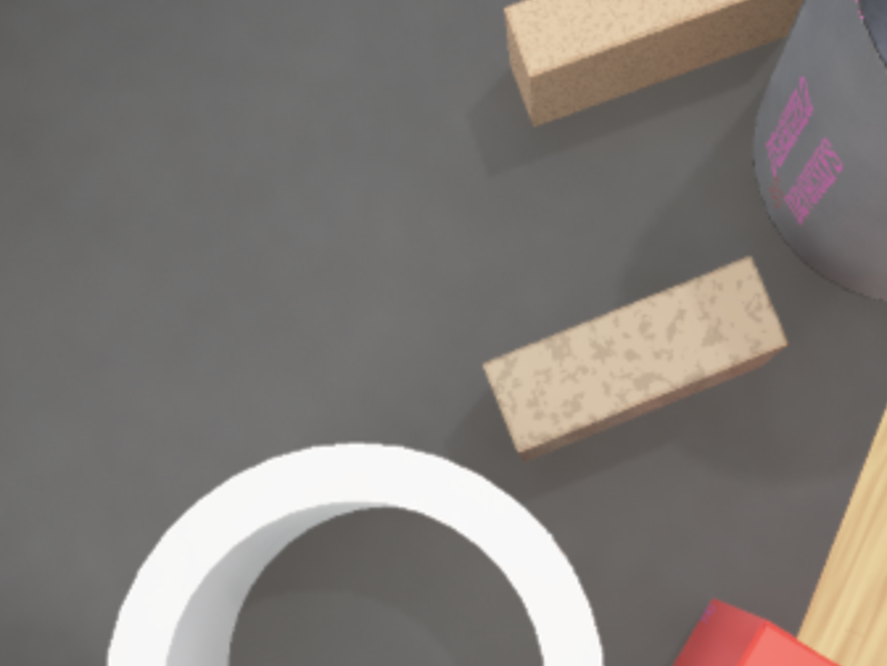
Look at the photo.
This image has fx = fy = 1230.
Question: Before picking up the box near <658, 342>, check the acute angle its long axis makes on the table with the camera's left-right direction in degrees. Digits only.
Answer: 21

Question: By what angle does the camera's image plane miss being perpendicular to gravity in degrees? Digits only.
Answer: 11

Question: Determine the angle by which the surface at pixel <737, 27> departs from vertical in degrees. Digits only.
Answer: 0

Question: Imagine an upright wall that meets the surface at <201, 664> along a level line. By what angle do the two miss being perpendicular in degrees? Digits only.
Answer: 90

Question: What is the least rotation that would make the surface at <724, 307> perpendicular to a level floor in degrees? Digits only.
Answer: 90

